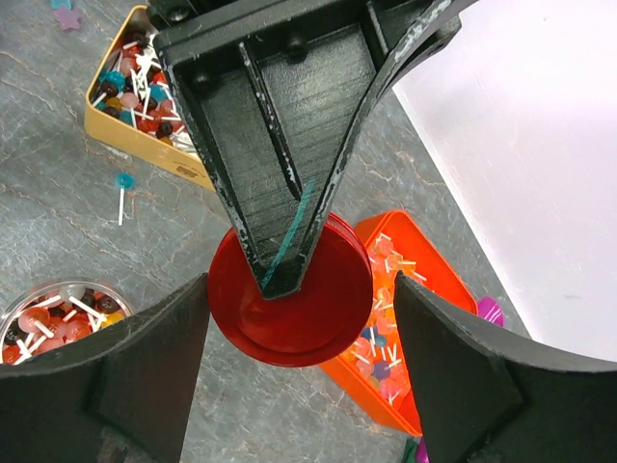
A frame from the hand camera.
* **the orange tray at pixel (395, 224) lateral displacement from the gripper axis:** right by 111 mm
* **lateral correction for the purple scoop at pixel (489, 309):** right by 248 mm
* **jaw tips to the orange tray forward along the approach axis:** 224 mm
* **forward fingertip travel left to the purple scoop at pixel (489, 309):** 165 mm
